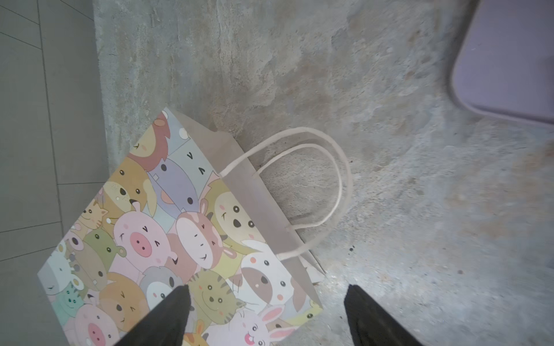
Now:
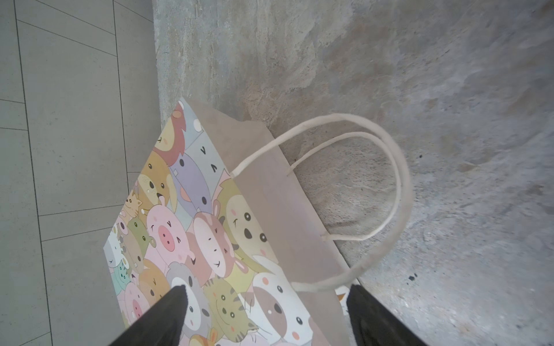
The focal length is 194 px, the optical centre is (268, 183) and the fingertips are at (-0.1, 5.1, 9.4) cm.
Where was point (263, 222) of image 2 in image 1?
[249, 212]
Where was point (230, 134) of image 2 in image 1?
[203, 142]
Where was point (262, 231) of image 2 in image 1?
[249, 219]
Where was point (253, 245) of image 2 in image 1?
[241, 232]
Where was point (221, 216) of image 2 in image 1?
[209, 212]
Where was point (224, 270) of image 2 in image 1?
[211, 261]
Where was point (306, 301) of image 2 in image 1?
[288, 266]
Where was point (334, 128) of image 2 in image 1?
[291, 140]
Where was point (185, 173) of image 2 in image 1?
[168, 177]
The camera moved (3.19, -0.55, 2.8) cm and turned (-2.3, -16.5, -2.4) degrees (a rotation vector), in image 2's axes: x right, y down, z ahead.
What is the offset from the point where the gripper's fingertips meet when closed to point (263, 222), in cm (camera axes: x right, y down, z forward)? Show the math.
Match in image 1: (249, 212)
Lens distortion: small
With the camera's turn undone = (249, 212) rotated by (2.3, 16.5, 2.4) degrees = (304, 205)
Parallax in x = 304 - 263 = 41 px
Pixels from centre = 304 - 268 = 36 px
Depth = (focal length · move right - pixels from centre · move ahead) / parallax = (194 · 3.19 - 36 · 2.8) / 41 = (618.86 - 100.8) / 41 = 518.06 / 41 = 12.6 cm
Right of the camera = (x - centre x) · depth / focal length = (263 - 268) · 12.6 / 194 = -0.3 cm
Down from the camera = (y - centre y) · depth / focal length = (222 - 183) · 12.6 / 194 = 2.5 cm
From the fingertips = (right, down, depth) - fingertips = (-0.3, 2.5, 12.6) - (-0.1, 5.1, 9.4) = (-0.2, -2.6, 3.2) cm
Between the fingers? no
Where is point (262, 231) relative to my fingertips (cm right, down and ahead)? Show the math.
Match in image 1: (249, 219)
Lens distortion: small
With the camera's turn undone = (249, 219) rotated by (2.3, 16.5, 2.4) degrees = (304, 212)
Parallax in x = 304 - 262 = 42 px
Pixels from centre = 304 - 268 = 36 px
Depth = (focal length · move right - pixels from centre · move ahead) / parallax = (194 · 3.19 - 36 · 2.8) / 42 = (618.86 - 100.8) / 42 = 518.06 / 42 = 12.3 cm
Right of the camera = (x - centre x) · depth / focal length = (262 - 268) · 12.3 / 194 = -0.4 cm
Down from the camera = (y - centre y) · depth / focal length = (231 - 183) · 12.3 / 194 = 3.0 cm
From the fingertips = (right, down, depth) - fingertips = (-0.4, 3.0, 12.3) - (-0.1, 5.1, 9.4) = (-0.3, -2.1, 2.9) cm
Between the fingers? no
